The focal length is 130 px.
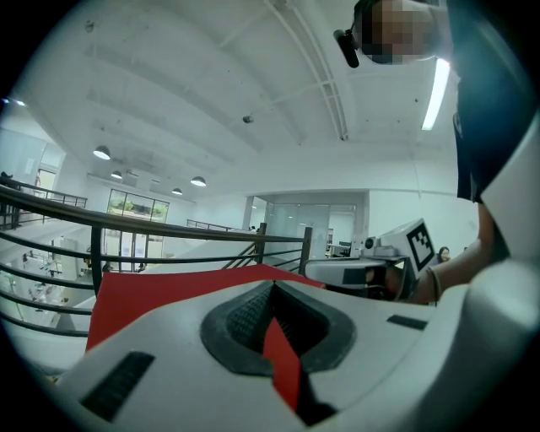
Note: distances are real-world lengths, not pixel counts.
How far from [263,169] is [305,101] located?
2.328 metres

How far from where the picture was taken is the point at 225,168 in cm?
532.1

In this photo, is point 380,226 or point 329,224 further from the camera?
point 329,224

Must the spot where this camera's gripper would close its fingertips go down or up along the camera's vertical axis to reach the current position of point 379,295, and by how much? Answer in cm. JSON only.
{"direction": "down", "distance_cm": 4.8}

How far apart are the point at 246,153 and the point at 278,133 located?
1554 millimetres

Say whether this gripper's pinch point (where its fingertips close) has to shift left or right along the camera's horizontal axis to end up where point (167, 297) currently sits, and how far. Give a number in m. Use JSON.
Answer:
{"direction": "left", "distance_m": 0.458}

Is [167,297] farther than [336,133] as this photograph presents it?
No

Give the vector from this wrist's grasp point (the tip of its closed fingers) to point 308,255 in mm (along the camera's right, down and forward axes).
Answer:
(870, 889, 2779)

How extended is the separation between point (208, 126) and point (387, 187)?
4796 millimetres

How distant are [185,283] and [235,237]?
1.986 feet

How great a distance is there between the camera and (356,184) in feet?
7.888

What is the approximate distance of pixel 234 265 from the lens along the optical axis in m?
2.932

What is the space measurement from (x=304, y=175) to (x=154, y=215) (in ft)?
23.515

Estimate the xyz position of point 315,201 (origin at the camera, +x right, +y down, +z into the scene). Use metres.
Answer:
(1.639, -0.542, 4.614)

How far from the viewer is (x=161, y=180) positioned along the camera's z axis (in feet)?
17.428

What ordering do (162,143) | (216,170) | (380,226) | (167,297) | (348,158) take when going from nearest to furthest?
(167,297)
(380,226)
(348,158)
(162,143)
(216,170)

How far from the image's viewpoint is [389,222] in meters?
1.959

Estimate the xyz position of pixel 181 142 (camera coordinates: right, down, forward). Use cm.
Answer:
(-316.7, -260.7, 359.3)

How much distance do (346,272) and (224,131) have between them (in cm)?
435.7

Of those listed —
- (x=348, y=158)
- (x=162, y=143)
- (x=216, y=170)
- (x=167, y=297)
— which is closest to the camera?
(x=167, y=297)

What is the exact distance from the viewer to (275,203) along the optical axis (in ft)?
18.798

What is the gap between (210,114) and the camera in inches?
102.90

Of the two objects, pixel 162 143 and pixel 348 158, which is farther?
pixel 162 143

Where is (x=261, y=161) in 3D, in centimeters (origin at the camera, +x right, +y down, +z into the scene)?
(-32.1, -185.1, 414.5)

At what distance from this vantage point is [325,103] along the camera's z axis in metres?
1.985

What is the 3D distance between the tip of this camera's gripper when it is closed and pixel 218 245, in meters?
2.792

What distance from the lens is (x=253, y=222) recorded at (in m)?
5.822
